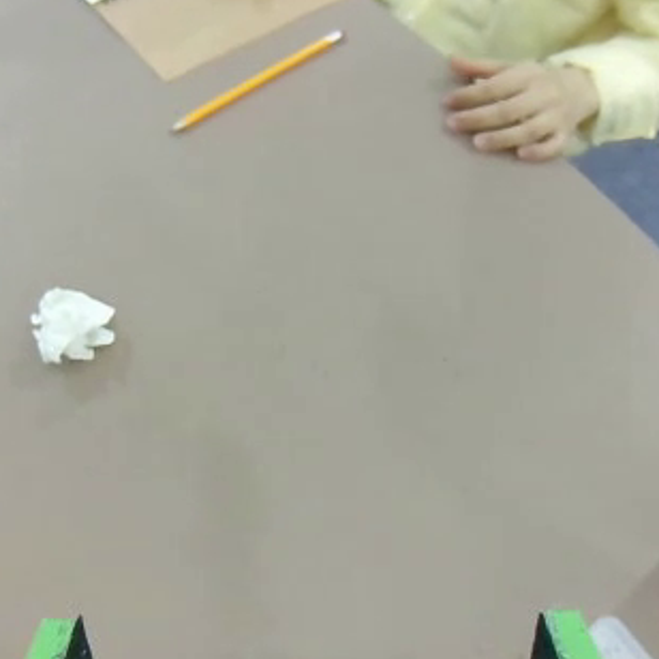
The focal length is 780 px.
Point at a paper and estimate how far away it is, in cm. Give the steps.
Pixel: (73, 319)
Edge pixels: (72, 292), (72, 358)
Apparent size = 358 - 292 = 66 px
True size: about 4.5 cm
Distance = focal length * true size / apparent size = 780 * 4.5 / 66 = 53.2 cm
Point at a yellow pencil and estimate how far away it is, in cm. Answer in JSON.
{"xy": [330, 41], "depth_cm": 62.7}
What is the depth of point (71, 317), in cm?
49.6
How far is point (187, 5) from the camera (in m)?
0.65
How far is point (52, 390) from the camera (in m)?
0.51
